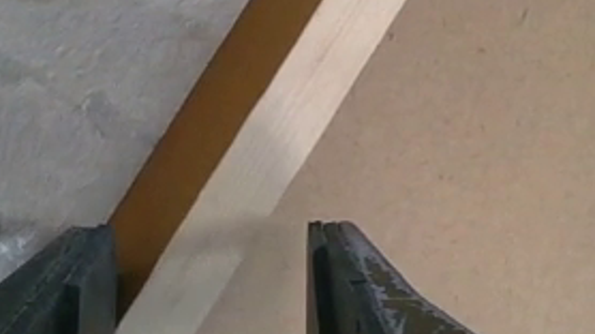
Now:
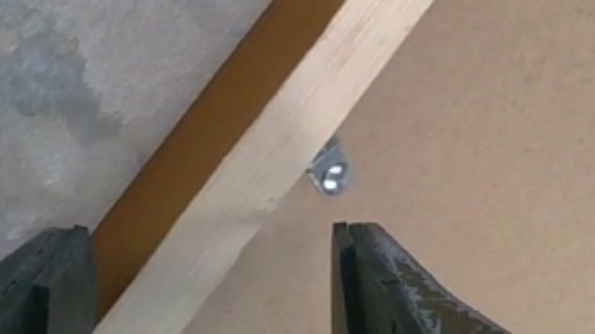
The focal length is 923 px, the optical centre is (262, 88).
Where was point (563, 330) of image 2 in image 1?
out of view
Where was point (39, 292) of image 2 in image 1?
on the gripper
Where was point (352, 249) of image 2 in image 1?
on the gripper
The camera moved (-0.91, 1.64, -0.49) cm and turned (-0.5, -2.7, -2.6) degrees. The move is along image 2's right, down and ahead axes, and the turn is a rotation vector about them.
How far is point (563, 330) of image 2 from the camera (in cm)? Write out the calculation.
Match in image 1: out of view, so can't triangulate
Estimated depth ≈ 21.8 cm
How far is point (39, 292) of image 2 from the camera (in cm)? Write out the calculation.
Match in image 1: it moves with the camera, so can't triangulate
Estimated depth ≈ 11.0 cm
